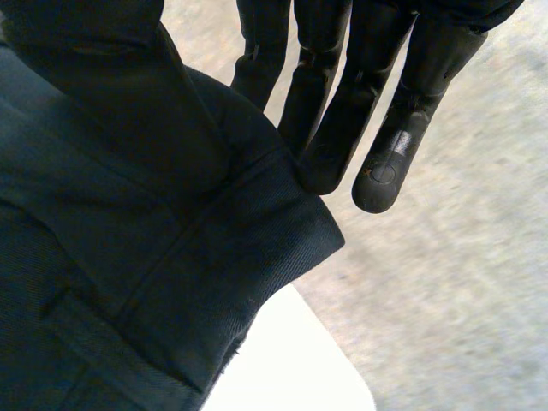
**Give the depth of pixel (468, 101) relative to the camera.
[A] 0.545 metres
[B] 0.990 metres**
[A] 0.545 metres

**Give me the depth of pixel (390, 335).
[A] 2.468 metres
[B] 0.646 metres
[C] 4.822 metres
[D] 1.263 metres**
[B] 0.646 metres

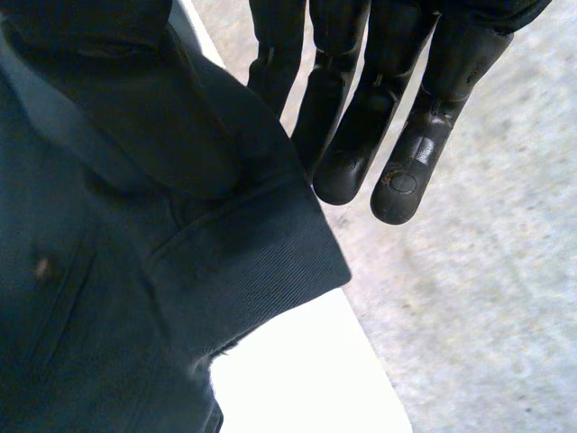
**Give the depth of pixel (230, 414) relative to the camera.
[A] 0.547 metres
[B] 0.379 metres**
[B] 0.379 metres

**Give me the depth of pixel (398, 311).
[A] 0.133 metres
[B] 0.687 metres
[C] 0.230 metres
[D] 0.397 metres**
[B] 0.687 metres

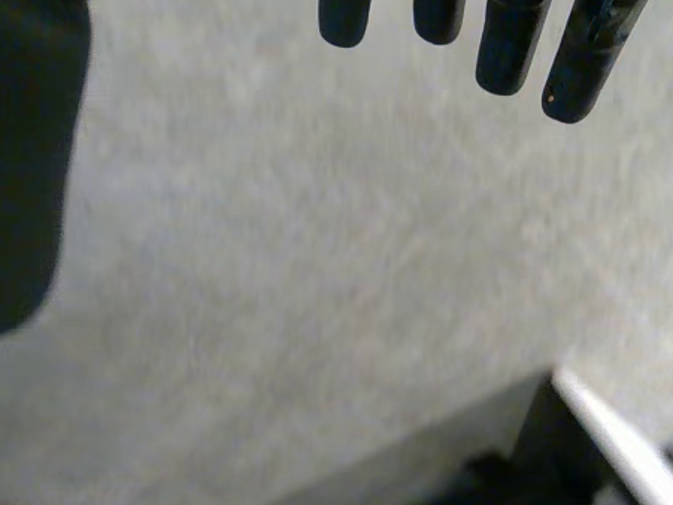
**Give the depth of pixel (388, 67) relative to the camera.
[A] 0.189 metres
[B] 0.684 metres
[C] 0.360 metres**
[B] 0.684 metres

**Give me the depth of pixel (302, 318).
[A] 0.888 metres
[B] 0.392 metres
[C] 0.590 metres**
[A] 0.888 metres

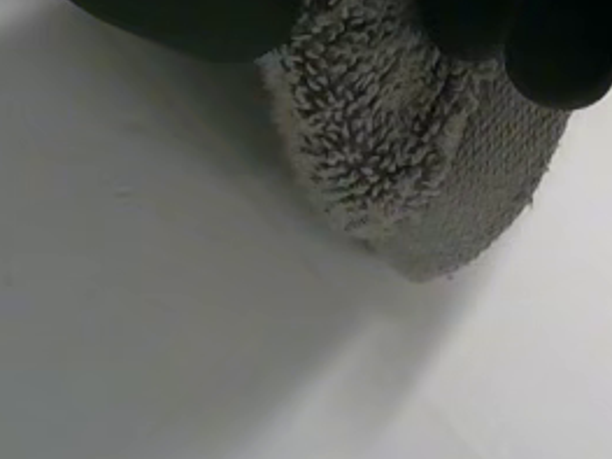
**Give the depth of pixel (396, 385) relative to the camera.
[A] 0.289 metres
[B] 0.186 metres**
[B] 0.186 metres

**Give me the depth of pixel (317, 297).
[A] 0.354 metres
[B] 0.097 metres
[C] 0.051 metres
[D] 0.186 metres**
[D] 0.186 metres

